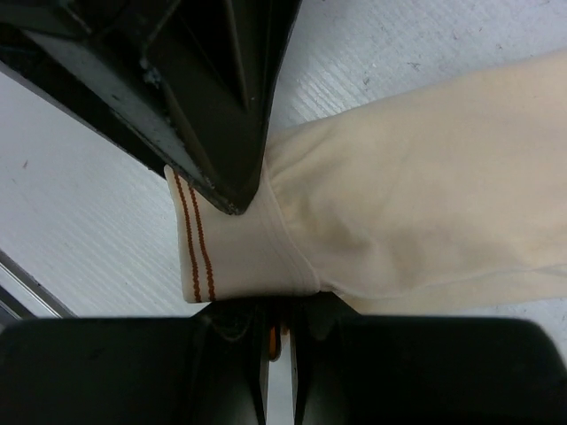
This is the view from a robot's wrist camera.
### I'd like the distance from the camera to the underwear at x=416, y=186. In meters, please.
Estimated at 0.142 m.

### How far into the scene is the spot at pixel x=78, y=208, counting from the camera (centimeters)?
Around 16.0 cm.

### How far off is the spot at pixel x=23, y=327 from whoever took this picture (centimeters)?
Depth: 3.3 cm.

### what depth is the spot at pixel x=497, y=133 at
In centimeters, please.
The depth is 14.0 cm.

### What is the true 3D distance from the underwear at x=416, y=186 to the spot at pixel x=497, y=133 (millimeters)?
It comes to 39 mm.

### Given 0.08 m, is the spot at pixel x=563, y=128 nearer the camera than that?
no

